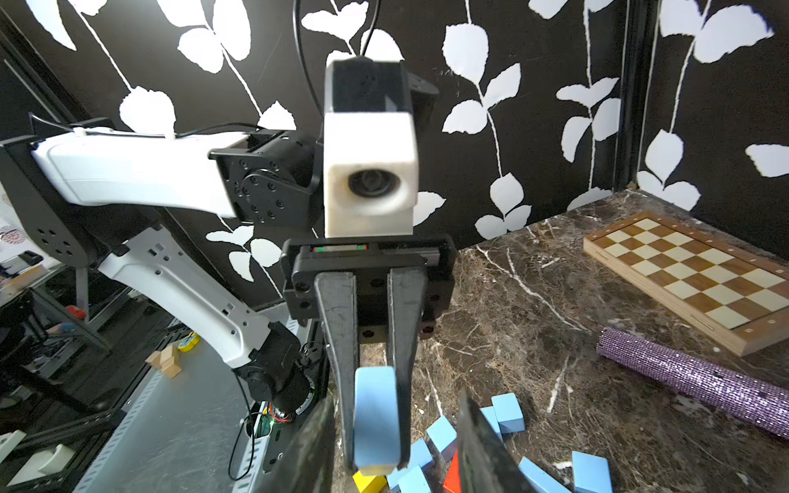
Q: Is it wrong to say the blue block at (374,418) isn't to the left of the purple glitter roll?
A: yes
Q: Suppose a lens blur is added that grows stronger with distance from the camera. Which of the blue block at (374,418) or the purple glitter roll would be less blurred?
A: the blue block
Q: Making a two-panel strip of the blue block at (374,418) and the purple glitter roll arranged as they are in the photo, which panel goes on the left, the blue block at (374,418) or the purple glitter roll?
A: the blue block
